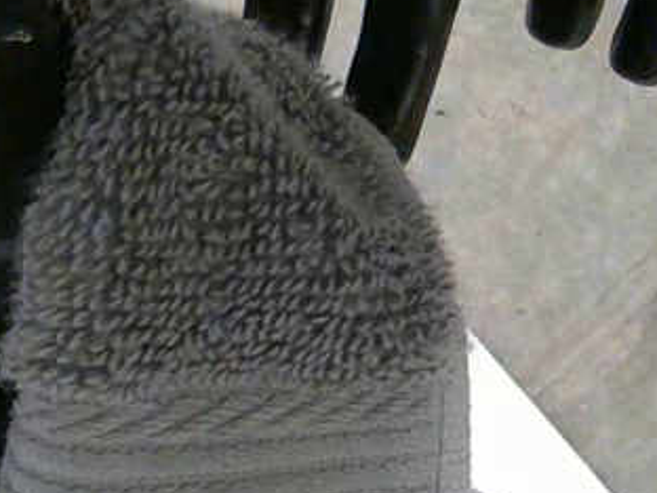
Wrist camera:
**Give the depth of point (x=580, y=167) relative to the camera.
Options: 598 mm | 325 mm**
598 mm

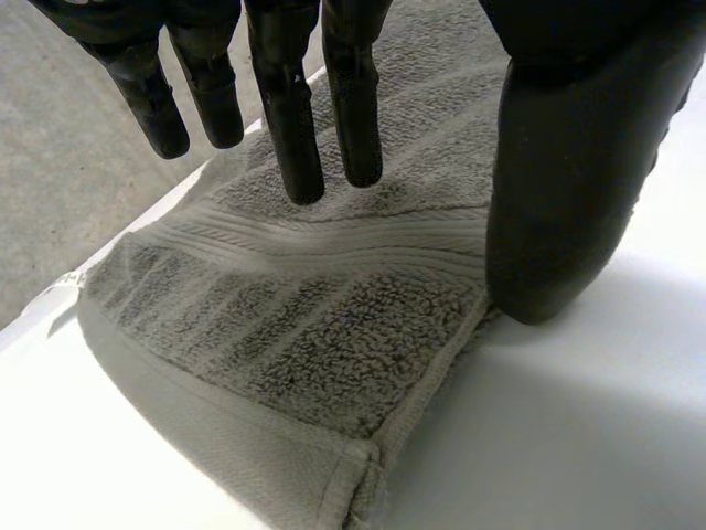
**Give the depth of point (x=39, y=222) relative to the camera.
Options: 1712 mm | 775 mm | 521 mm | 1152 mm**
521 mm

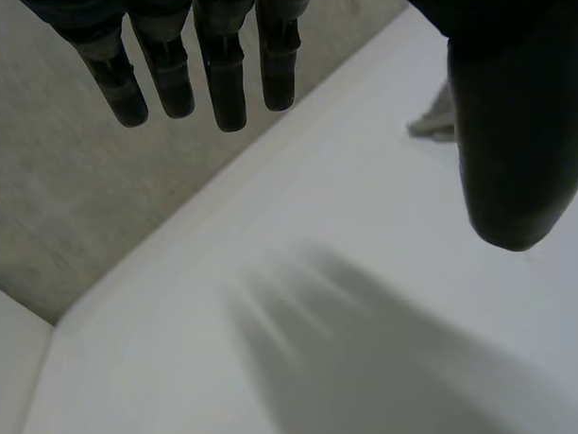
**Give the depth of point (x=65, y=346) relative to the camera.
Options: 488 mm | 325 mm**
488 mm

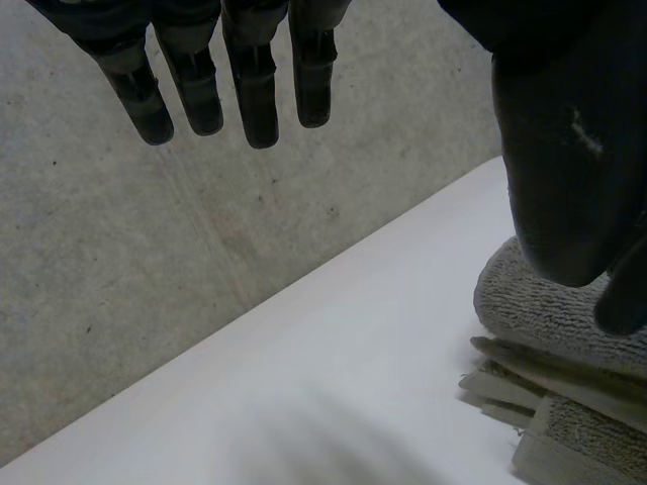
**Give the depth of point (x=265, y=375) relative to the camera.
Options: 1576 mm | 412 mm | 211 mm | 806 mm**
412 mm

